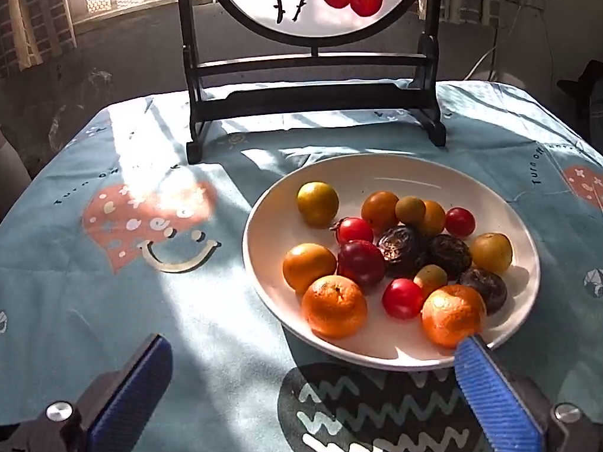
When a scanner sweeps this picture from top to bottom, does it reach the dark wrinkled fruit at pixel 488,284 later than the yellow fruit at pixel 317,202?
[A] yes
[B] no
A

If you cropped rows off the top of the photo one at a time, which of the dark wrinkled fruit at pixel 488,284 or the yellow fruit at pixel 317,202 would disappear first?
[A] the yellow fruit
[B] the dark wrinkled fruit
A

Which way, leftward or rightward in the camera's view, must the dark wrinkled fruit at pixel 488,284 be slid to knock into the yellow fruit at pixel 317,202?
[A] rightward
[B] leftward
B

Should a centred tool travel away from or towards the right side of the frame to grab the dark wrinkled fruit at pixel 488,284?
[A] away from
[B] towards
B

